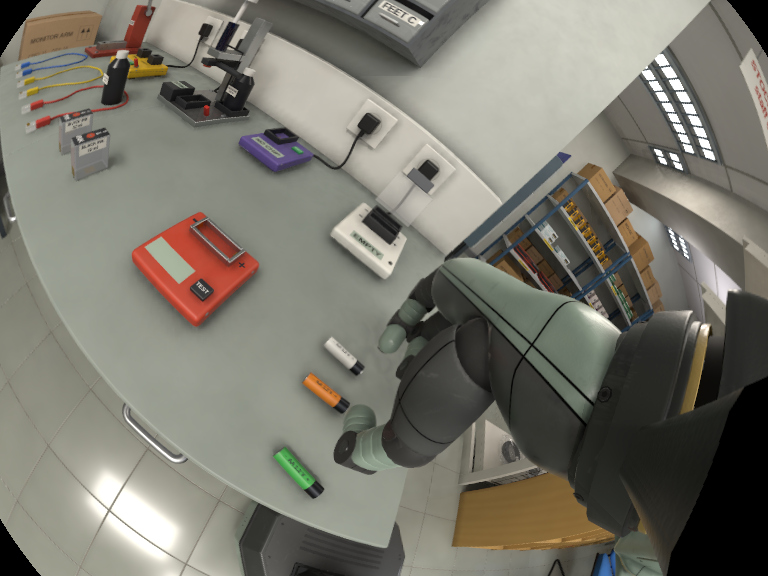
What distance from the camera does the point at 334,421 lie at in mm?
232

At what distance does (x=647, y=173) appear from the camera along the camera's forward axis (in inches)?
68.98

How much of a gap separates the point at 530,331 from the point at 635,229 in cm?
445.1

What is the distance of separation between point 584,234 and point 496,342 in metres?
3.536

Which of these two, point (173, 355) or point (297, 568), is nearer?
point (173, 355)

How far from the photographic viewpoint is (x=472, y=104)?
480mm

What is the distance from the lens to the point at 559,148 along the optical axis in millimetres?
473

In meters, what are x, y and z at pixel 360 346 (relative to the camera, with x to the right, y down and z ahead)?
(-0.028, 0.069, 0.311)

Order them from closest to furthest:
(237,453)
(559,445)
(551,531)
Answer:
(559,445)
(237,453)
(551,531)

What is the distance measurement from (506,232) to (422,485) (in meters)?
3.070

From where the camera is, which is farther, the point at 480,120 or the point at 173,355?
the point at 480,120

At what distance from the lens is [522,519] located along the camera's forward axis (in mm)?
795

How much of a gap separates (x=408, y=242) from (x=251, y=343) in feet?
1.323

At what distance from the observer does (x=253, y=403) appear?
19.5cm

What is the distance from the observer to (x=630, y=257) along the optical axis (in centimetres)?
242.3

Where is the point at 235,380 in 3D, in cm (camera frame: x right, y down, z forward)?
(-12.6, 7.9, 19.7)

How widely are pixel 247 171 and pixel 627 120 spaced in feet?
11.699

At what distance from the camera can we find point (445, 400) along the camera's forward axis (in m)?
0.087

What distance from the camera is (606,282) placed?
2929 mm

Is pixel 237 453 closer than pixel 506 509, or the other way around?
pixel 237 453

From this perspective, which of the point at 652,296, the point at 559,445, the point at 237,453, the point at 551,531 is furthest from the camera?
the point at 652,296

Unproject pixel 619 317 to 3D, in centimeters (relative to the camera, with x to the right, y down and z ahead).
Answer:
(404.2, 50.6, 337.7)

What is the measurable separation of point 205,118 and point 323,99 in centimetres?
26.4
